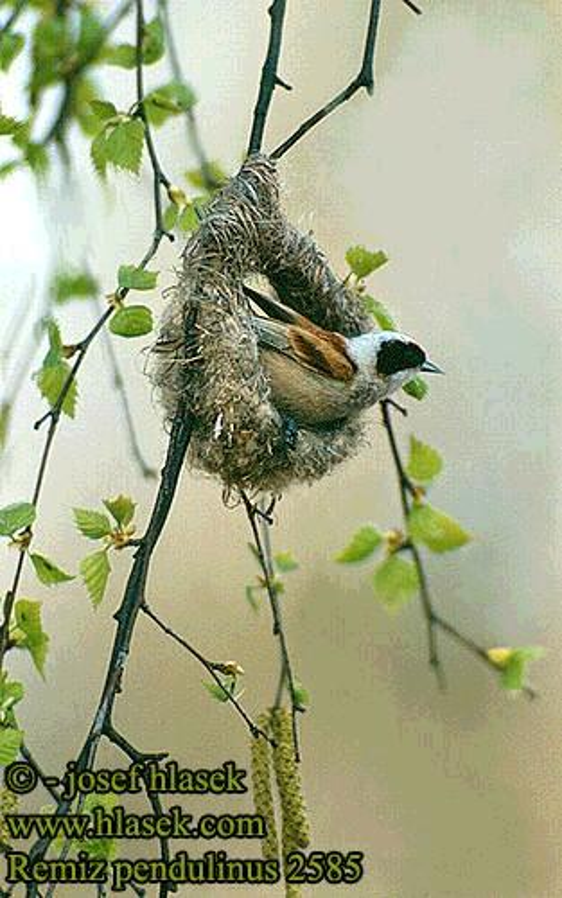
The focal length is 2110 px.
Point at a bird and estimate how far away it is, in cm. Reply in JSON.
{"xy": [329, 365], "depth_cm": 86.9}
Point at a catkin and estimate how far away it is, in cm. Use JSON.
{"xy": [264, 787], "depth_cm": 88.8}
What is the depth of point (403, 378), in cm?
89.1
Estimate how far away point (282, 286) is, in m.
0.931
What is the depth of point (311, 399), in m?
0.889
